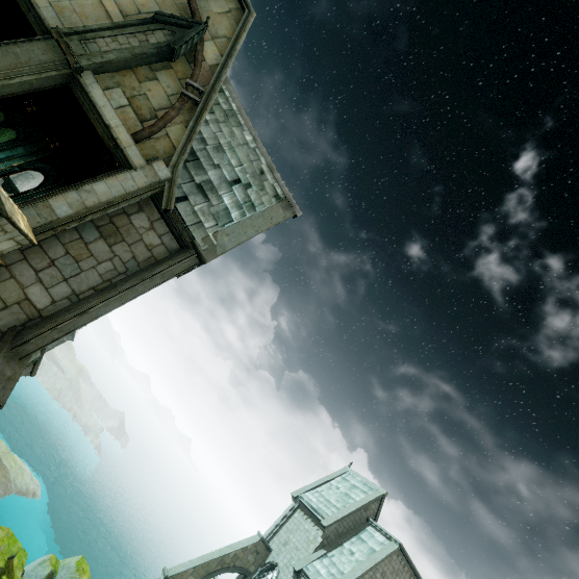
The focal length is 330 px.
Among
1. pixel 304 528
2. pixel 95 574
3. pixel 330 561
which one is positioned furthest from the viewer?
pixel 95 574

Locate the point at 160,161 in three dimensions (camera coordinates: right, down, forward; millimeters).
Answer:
(-3569, -3586, 9380)

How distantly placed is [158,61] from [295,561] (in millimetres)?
30967

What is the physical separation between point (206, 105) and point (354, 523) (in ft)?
99.3

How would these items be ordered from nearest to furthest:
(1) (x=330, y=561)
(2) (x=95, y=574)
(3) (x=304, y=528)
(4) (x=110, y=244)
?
(4) (x=110, y=244), (1) (x=330, y=561), (3) (x=304, y=528), (2) (x=95, y=574)

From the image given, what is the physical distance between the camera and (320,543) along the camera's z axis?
83.6ft

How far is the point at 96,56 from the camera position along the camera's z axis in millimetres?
8658

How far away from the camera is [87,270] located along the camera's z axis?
8.95m

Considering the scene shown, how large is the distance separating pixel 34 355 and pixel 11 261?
135 inches

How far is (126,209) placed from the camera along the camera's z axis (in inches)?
372

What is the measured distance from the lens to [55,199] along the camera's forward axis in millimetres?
8222

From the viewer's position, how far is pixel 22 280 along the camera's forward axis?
27.3 ft

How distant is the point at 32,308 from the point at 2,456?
165ft

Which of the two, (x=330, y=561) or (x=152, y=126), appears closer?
(x=152, y=126)

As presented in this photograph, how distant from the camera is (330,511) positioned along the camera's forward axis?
2709 cm

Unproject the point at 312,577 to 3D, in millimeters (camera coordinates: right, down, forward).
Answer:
(1616, 19289, 22987)

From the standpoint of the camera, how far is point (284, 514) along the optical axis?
28.9m

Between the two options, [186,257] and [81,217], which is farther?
[186,257]

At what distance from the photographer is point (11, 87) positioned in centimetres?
815

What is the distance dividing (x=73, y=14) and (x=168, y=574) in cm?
3037

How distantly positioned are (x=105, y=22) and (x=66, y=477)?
98108mm

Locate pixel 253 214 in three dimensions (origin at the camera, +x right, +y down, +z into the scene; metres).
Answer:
(-1.30, -2.81, 12.22)

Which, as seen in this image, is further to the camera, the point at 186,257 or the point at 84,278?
the point at 186,257
